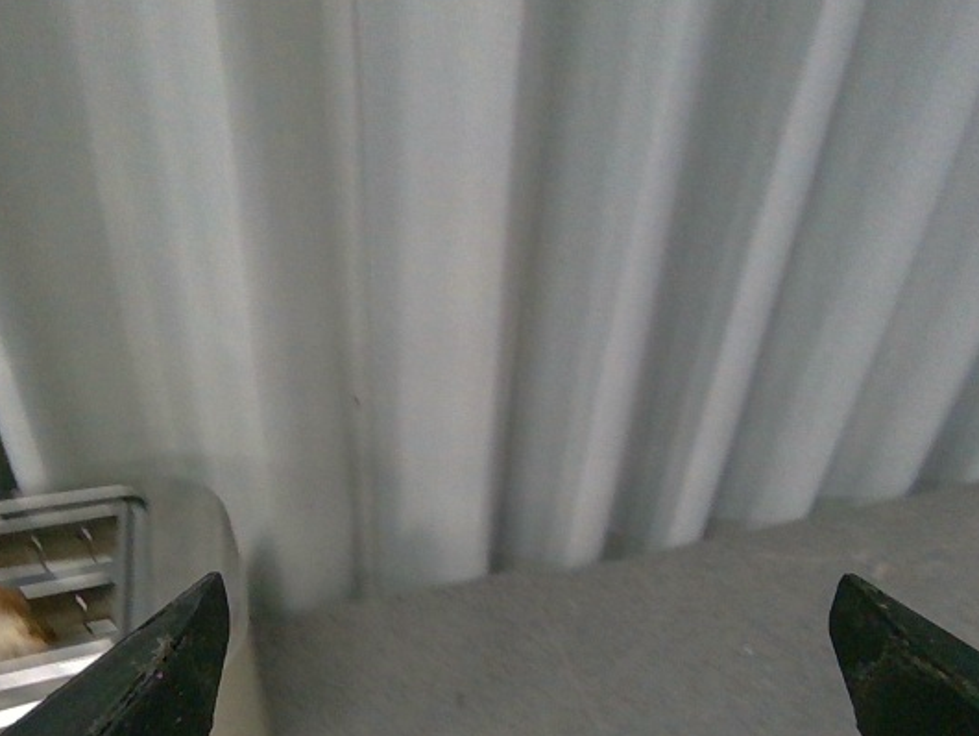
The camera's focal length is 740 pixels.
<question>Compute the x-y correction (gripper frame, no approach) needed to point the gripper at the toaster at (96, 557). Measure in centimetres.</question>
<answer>Go 19 centimetres left and 18 centimetres down.</answer>
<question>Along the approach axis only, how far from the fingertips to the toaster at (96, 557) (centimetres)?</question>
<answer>Something like 22 centimetres.</answer>
